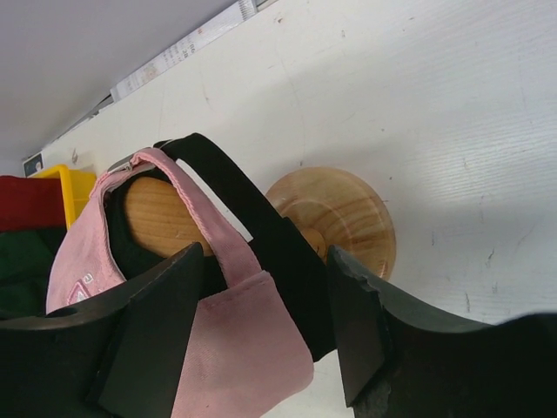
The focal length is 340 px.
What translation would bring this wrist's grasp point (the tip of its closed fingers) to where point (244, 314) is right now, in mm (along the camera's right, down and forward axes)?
(-9, 28, 1)

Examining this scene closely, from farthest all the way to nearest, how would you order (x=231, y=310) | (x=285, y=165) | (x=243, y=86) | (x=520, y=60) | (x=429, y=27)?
(x=243, y=86) > (x=285, y=165) > (x=429, y=27) > (x=520, y=60) > (x=231, y=310)

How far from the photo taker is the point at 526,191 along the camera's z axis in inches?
10.05

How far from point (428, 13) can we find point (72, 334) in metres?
0.337

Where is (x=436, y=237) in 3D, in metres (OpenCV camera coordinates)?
(0.137, 0.020, 0.295)

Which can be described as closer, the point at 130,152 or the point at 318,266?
the point at 318,266

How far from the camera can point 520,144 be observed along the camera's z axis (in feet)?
0.835

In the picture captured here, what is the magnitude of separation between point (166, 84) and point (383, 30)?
0.315 meters

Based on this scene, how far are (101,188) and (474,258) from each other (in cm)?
27.9

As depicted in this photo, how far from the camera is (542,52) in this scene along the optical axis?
0.798ft

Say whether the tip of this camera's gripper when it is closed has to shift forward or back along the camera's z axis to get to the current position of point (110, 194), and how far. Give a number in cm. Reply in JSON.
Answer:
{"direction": "forward", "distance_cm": 2.9}

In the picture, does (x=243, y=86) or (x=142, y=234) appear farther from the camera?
(x=243, y=86)

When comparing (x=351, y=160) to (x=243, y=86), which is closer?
(x=351, y=160)

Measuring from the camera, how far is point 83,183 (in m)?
0.596

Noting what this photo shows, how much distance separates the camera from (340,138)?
339 mm

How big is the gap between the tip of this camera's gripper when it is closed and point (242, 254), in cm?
1.2

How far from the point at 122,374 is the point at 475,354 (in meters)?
0.068

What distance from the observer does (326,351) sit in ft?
0.585

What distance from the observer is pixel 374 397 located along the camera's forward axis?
76 mm

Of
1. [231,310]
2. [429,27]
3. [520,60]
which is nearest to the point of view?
[231,310]

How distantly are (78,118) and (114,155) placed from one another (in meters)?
0.163

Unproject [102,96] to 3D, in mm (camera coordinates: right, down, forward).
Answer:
(-316, -211, 605)

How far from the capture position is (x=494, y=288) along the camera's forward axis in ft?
0.896

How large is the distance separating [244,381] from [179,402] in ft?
0.100

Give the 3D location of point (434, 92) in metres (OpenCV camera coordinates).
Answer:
(0.132, -0.103, 0.286)

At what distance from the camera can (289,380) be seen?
0.542ft

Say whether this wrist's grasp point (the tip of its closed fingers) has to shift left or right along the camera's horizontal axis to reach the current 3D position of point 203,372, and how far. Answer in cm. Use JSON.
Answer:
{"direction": "left", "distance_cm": 2.7}
